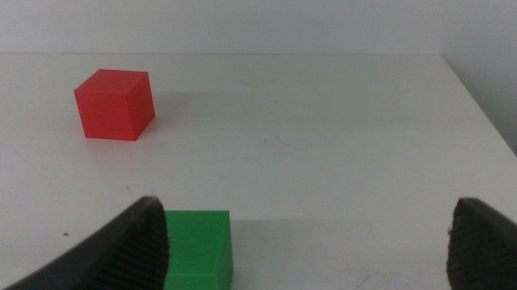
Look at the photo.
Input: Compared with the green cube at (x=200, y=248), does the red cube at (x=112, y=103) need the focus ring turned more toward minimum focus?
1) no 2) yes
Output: 1
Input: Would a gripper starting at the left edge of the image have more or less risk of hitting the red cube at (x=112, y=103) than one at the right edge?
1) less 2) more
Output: 2
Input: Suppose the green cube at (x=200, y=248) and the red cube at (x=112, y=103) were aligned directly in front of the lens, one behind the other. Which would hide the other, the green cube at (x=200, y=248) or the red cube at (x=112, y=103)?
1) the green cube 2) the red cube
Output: 1
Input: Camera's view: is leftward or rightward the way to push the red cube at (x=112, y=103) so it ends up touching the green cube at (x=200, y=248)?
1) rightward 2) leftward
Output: 1
